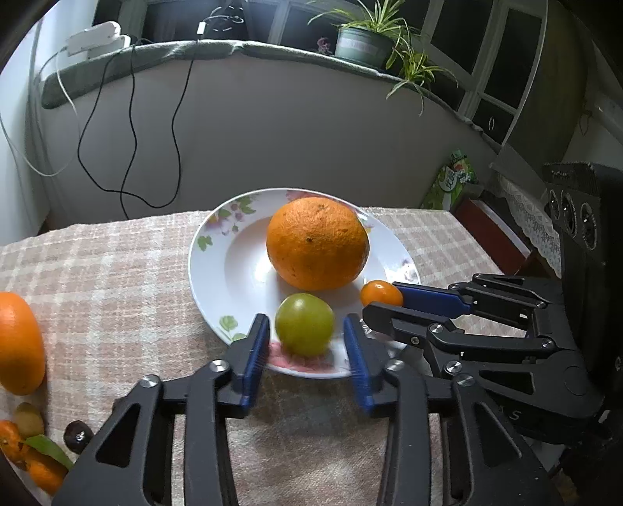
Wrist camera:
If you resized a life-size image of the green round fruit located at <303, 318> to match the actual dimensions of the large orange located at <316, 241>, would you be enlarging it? Yes
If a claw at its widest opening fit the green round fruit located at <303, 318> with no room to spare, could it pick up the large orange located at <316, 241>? No
